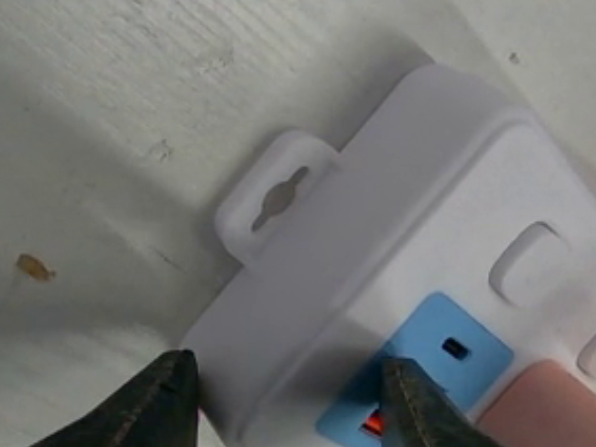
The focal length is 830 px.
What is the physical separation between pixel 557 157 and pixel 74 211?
84 millimetres

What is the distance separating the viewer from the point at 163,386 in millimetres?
122

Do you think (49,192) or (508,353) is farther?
(508,353)

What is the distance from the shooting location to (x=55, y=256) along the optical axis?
142 millimetres

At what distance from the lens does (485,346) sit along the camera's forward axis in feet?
0.517

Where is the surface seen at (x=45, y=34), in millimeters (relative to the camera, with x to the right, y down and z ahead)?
(-37, -28, 125)

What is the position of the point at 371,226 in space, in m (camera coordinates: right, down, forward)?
(0.013, 0.001, 0.141)

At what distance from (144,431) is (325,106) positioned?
0.072 m

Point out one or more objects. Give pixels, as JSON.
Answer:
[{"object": "blue socket", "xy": [428, 359]}]

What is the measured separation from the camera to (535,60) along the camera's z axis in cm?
17.1

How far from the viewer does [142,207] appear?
5.72 inches

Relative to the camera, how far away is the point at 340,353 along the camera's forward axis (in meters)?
0.142

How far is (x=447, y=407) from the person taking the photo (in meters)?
0.112

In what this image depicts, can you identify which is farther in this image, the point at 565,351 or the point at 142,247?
the point at 565,351

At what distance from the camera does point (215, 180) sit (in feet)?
0.491

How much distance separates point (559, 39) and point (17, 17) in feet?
0.350

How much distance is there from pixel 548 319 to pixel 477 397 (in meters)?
0.021
